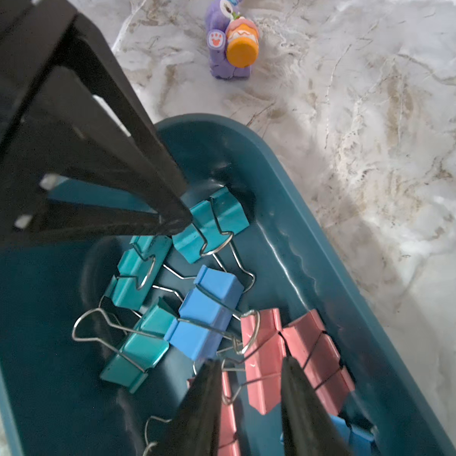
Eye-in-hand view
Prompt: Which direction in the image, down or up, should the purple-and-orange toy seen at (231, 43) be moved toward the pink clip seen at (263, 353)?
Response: Down

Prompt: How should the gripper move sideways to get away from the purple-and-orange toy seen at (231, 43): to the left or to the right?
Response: Right

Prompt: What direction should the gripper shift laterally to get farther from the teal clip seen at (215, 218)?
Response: Right

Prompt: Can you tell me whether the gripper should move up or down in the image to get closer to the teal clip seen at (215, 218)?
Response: Up

